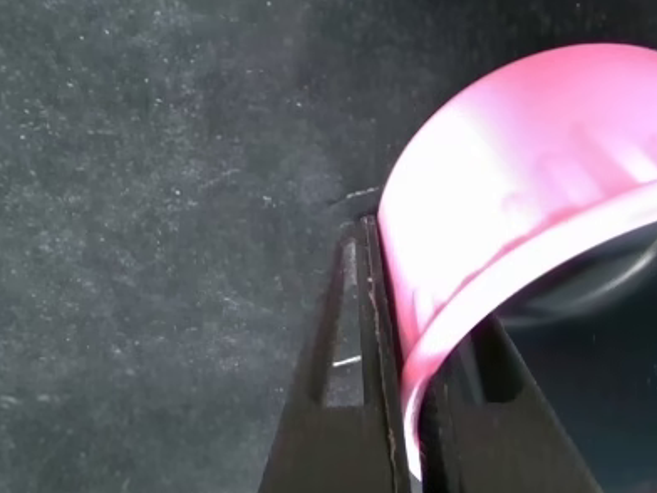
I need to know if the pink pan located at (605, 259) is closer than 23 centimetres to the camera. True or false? true
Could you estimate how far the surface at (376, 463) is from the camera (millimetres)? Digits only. 63
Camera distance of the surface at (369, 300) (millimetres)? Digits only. 83
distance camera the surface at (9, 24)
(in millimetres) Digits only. 97
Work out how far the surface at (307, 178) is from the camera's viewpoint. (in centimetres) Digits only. 12
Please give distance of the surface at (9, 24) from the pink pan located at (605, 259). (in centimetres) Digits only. 12
